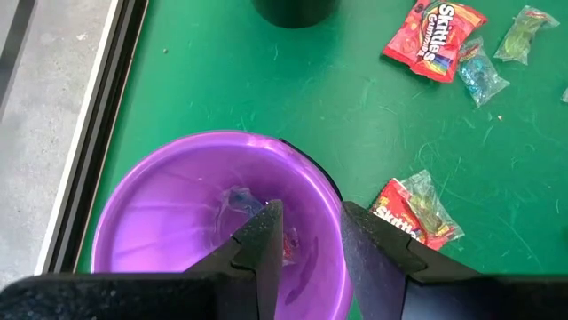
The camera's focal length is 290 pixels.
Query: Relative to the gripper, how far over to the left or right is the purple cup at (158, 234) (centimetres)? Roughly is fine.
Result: left: 12
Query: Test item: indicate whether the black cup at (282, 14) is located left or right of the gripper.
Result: left
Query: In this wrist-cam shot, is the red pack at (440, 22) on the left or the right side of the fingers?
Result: right
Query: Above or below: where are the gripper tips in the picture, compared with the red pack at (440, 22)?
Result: Below.
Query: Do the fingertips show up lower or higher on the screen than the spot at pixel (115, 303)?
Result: Higher.
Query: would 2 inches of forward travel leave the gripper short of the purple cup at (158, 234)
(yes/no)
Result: Yes.
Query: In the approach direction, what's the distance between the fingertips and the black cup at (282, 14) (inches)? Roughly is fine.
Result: 9
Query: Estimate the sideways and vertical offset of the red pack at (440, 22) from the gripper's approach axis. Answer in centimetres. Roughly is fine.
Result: right: 15, up: 9
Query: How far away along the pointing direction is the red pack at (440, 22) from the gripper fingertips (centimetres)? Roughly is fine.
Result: 24
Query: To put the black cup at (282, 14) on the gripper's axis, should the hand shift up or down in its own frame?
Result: up
